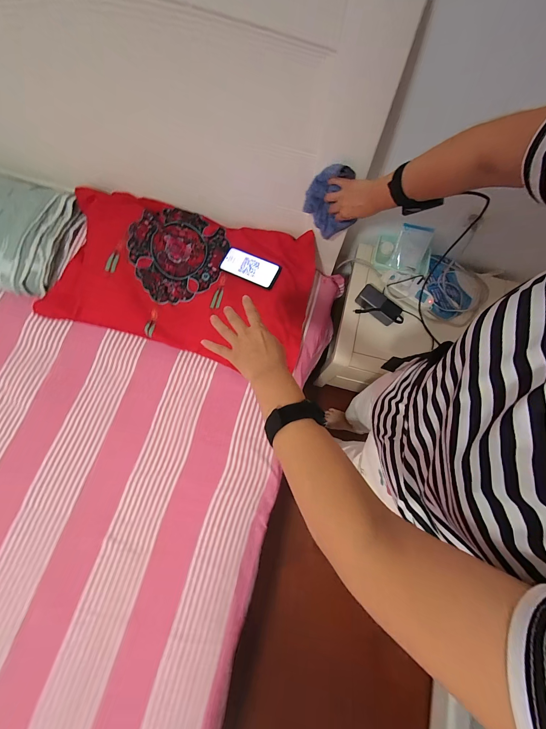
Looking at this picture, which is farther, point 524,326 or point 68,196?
point 68,196

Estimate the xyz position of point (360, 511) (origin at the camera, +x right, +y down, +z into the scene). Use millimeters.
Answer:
(73, 116, 239)

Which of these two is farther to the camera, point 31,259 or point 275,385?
point 31,259

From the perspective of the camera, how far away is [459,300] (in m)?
0.817

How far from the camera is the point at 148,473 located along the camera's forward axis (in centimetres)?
75.5

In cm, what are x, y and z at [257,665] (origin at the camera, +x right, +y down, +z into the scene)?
(-5.9, 137.9, 148.2)

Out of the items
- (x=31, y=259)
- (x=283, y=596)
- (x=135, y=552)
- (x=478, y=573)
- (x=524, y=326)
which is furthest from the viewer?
(x=283, y=596)

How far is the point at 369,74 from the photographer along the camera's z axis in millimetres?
442

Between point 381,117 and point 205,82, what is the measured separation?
461mm

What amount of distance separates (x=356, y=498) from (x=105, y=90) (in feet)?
3.769

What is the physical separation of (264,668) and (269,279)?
1779mm

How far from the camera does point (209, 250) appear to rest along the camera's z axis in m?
0.810

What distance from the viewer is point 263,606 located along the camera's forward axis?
1.684m

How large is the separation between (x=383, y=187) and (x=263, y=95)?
1.366 ft

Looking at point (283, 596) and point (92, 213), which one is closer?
point (92, 213)

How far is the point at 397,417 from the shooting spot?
0.416 metres

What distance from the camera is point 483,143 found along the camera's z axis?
282 mm

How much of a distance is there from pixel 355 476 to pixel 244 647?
1779 millimetres

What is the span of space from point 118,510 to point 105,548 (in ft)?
0.258

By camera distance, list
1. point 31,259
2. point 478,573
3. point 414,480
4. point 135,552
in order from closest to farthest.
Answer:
point 478,573 → point 414,480 → point 135,552 → point 31,259

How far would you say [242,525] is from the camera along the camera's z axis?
29.62 inches

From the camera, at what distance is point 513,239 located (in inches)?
24.93

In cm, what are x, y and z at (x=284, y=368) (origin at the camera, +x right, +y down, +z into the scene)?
(1.7, 0.1, 37.4)
